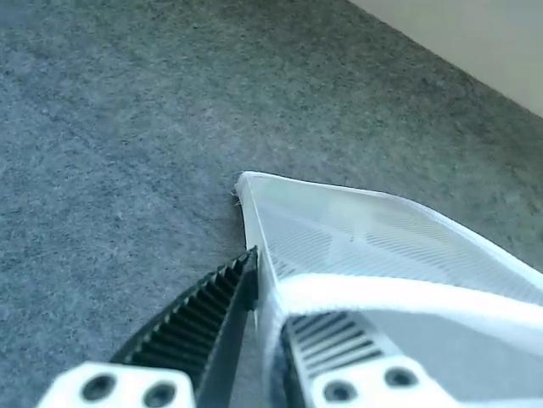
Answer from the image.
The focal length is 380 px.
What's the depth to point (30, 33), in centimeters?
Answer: 33.8 cm
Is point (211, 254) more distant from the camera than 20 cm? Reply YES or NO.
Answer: YES
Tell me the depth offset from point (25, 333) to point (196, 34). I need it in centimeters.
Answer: 16.1 cm
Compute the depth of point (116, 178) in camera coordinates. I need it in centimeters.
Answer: 29.0 cm
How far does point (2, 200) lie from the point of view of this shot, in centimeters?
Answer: 26.1 cm
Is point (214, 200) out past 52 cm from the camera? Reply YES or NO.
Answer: NO
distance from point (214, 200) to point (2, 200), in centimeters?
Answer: 14.3 cm
